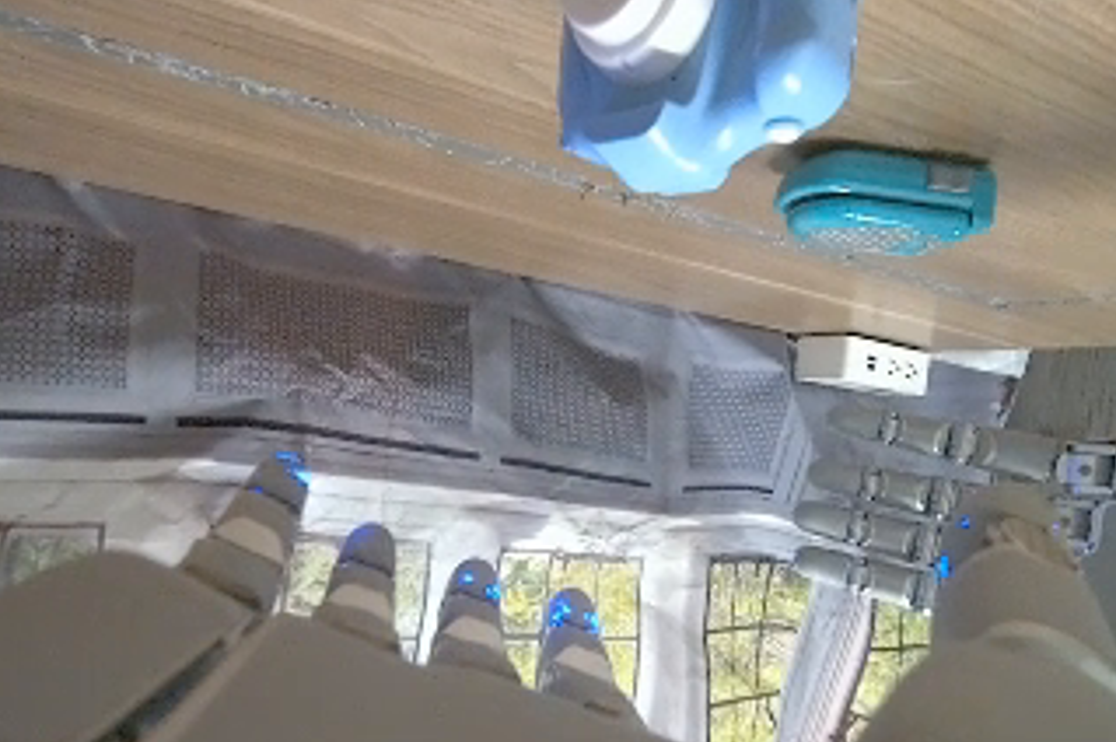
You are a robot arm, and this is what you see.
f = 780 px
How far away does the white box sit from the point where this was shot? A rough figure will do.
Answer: 85 cm
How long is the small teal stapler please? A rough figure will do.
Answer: 9 cm
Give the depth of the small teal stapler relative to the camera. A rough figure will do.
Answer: 32 cm
